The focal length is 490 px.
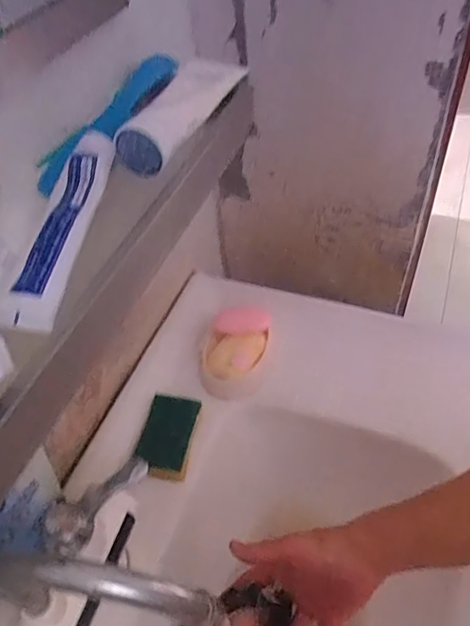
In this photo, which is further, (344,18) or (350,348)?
(350,348)

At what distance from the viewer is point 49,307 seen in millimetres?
298

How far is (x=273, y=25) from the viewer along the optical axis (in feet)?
1.69

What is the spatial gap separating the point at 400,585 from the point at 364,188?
44.7cm

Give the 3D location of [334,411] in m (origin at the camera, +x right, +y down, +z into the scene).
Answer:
(0.127, 0.125, 0.625)

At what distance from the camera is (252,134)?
24.90 inches

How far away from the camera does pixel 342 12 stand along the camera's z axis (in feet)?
1.67

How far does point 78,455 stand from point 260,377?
23.4 centimetres

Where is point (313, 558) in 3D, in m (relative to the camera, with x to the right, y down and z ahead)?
(0.073, 0.228, 0.458)

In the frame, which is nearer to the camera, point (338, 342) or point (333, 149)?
point (333, 149)

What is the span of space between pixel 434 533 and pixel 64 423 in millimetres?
372

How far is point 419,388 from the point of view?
2.125 feet

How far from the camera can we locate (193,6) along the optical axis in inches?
20.91

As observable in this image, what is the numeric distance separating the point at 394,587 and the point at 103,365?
0.38 metres

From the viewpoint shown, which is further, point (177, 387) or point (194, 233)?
point (194, 233)

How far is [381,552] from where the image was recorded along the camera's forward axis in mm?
427

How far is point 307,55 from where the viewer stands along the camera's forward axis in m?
0.54

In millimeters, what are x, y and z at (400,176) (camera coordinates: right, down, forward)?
(201, -165, 598)

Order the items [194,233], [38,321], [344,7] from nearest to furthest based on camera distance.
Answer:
[38,321], [344,7], [194,233]

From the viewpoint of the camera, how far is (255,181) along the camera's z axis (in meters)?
0.69

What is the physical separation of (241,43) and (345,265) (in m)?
0.34

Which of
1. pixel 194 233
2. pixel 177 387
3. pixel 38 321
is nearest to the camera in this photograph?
pixel 38 321
